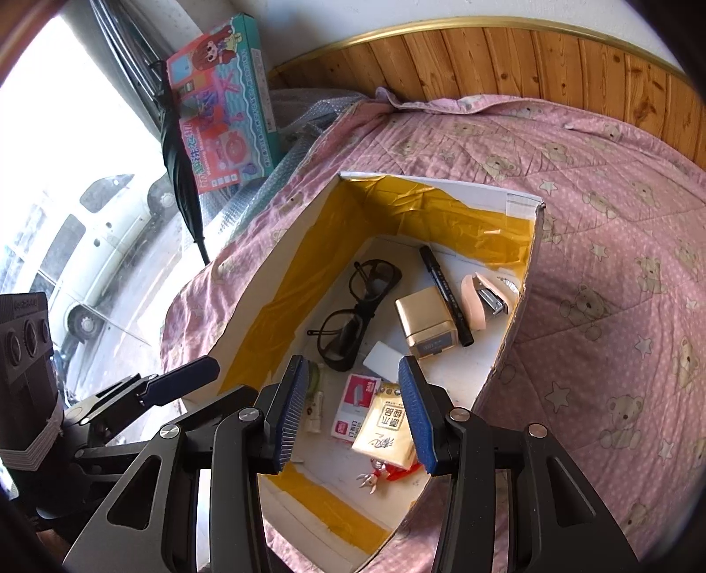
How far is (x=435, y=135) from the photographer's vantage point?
43.6cm

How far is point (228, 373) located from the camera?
26.1cm

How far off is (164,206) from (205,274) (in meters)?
4.419

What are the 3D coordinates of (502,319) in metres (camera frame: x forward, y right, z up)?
(0.248, 0.157, -0.029)

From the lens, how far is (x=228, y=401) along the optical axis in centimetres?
11.2

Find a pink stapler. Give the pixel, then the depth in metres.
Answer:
(482, 300), 0.253 metres

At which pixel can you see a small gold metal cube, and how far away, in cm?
(426, 322), 23.8 cm

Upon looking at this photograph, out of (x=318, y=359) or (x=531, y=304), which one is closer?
(x=531, y=304)

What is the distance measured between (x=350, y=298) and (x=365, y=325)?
0.175 feet

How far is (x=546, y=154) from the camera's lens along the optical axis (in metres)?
0.315

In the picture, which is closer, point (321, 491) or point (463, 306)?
point (321, 491)

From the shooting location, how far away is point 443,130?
1.437ft

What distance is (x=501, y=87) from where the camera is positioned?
362mm

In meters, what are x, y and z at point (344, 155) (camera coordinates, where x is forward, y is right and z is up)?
(0.527, -0.011, 0.290)

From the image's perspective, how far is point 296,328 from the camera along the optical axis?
319 mm

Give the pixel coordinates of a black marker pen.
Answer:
(444, 293)

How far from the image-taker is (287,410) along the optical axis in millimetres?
83

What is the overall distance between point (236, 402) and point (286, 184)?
54.7cm

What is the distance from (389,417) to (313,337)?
0.147 m

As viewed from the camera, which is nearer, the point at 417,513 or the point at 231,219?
the point at 417,513
